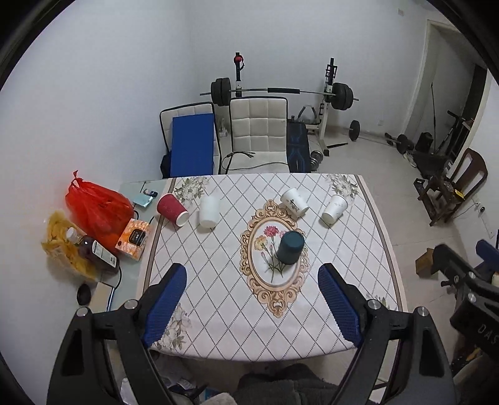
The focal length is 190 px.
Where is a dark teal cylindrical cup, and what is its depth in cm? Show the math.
Location: (291, 248)
Edges: (279, 243), (301, 252)
Size in the image = sqrt((301 - 279)^2 + (252 - 243)^2) = 24 px
Real size ≈ 6.3 cm
Depth = focal length * real size / size in the image = 190 * 6.3 / 24 = 49.9 cm
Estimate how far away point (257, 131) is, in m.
1.250
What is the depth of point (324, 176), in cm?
76.2
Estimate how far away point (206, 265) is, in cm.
54.9
